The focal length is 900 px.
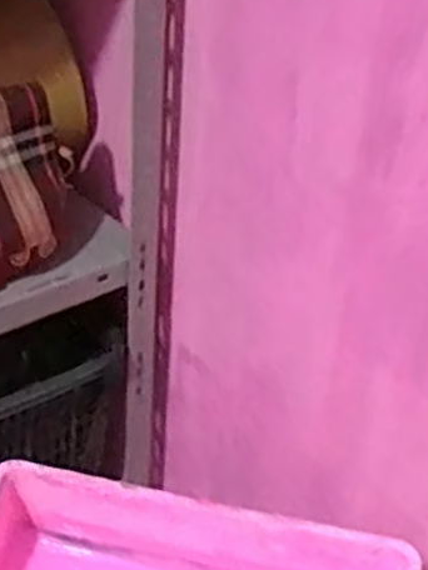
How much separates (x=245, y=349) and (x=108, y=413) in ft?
0.655

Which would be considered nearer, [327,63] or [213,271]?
[327,63]

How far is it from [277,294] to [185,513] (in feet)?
1.285

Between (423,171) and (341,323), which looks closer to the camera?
(423,171)

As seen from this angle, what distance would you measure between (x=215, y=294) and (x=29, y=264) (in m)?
0.220

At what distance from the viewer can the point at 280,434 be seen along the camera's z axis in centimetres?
101.3

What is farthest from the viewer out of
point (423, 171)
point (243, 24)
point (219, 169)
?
point (219, 169)

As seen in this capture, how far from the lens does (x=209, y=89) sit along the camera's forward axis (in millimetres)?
921

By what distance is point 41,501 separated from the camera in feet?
1.976

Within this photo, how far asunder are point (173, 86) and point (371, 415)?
1.262 ft

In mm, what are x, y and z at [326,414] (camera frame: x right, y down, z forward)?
(114, 135, 940)

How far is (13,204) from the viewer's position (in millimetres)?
880

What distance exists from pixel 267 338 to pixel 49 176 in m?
0.286

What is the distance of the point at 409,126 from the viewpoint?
735 mm

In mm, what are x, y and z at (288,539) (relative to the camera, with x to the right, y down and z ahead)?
(48, 166, 581)

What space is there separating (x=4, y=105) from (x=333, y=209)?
33.4 centimetres

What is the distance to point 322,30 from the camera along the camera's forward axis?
780 mm

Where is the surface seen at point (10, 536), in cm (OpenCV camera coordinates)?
(-13.9, 17.3, 59.4)

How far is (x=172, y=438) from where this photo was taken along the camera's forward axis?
3.895 ft

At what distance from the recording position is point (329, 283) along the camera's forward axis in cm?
87.0

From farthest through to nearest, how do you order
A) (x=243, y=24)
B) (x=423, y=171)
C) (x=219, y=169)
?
(x=219, y=169) > (x=243, y=24) > (x=423, y=171)

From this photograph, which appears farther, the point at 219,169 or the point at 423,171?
the point at 219,169

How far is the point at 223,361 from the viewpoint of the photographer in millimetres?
1047
